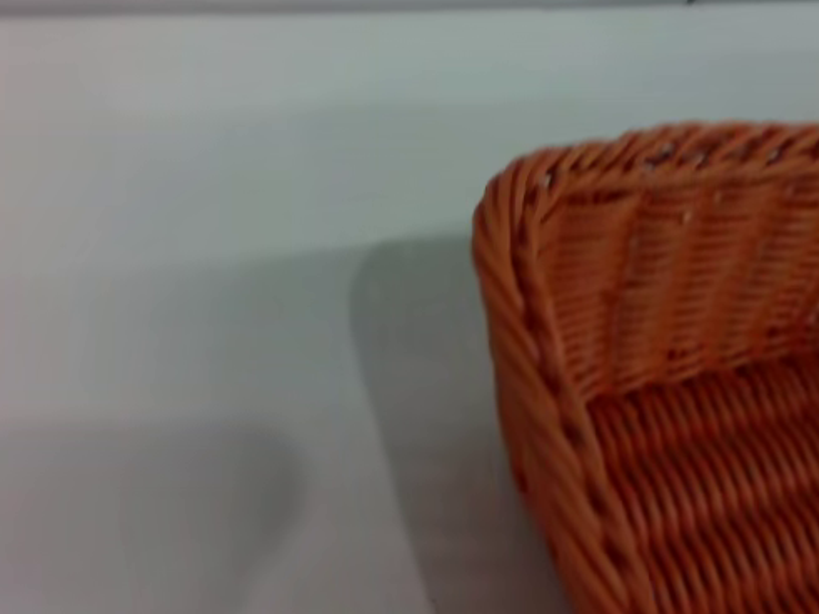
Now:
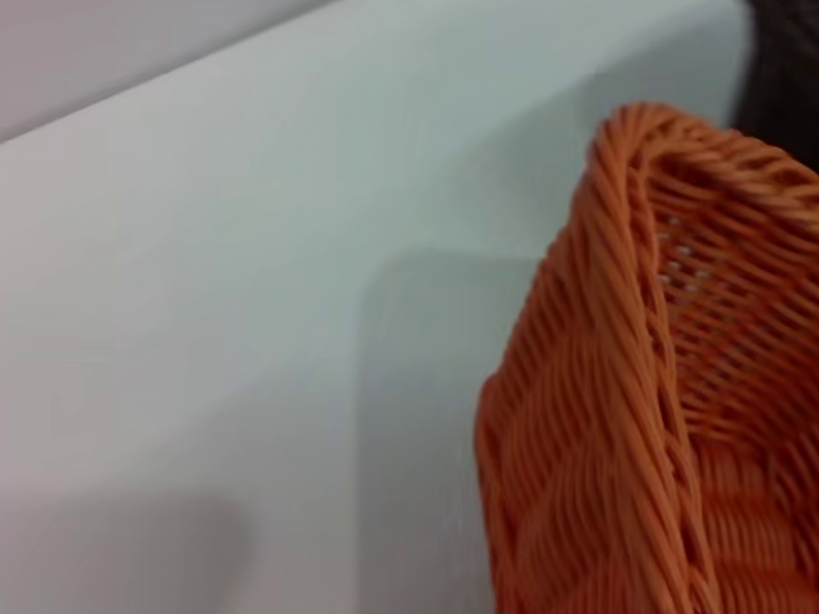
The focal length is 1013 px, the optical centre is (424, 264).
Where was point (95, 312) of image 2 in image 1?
[351, 179]
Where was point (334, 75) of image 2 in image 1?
[634, 59]
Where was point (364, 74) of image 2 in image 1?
[663, 68]
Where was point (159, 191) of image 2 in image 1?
[441, 96]
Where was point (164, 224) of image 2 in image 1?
[437, 127]
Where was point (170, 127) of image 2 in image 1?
[469, 46]
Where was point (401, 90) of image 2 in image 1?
[694, 97]
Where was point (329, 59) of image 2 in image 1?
[634, 42]
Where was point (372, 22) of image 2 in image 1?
[685, 26]
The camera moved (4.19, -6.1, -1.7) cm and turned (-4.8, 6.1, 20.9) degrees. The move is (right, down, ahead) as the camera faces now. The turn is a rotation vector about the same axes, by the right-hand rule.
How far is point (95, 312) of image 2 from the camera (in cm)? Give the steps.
Same point in image 1: (351, 179)
Lens distortion: small
Without the rotation = (351, 179) rotated by (4.8, -6.1, -20.9) degrees = (201, 145)
Parallax in y = 145 - 312 = -167 px
Pixels from centre = 145 - 264 = -119 px
Depth = (focal length × move down - pixels from centre × move ahead) / parallax = (1013 × (-6.1) - (-119) × (-1.7)) / (-167) = (-6179.3 - 202.3) / (-167) = -6381.6 / (-167) = 38.2 cm
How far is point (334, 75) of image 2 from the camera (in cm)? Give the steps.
Same point in image 1: (634, 59)
Lens distortion: small
Without the rotation = (634, 59) rotated by (4.8, -6.1, -20.9) degrees = (427, -69)
Parallax in y = -69 - 75 = -144 px
Pixels from centre = -69 - 264 = -333 px
Depth = (focal length × move down - pixels from centre × move ahead) / parallax = (1013 × (-6.1) - (-333) × (-1.7)) / (-144) = (-6179.3 - 566.1) / (-144) = -6745.4 / (-144) = 46.8 cm
